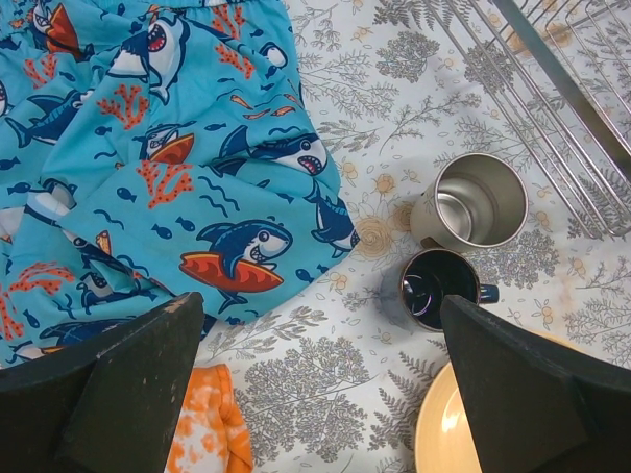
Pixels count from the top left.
If the gripper sweeps from the far left of the camera view to the far right, does it pass the cup before or after passing its current position? After.
Which half of the picture (left or right) would you mask so that the part of the blue patterned cloth at <168, 171> disappears? Left.
Which way, left or right, should the robot turn its wrist to bring the cup to the middle of the picture? Right.
